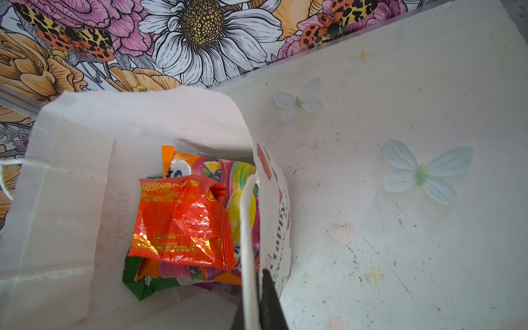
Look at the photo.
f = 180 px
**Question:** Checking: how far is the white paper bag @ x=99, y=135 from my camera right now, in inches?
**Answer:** 7.3

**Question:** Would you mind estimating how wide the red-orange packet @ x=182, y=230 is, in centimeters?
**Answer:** 8.0

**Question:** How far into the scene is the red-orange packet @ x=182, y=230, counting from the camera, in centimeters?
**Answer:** 16.0

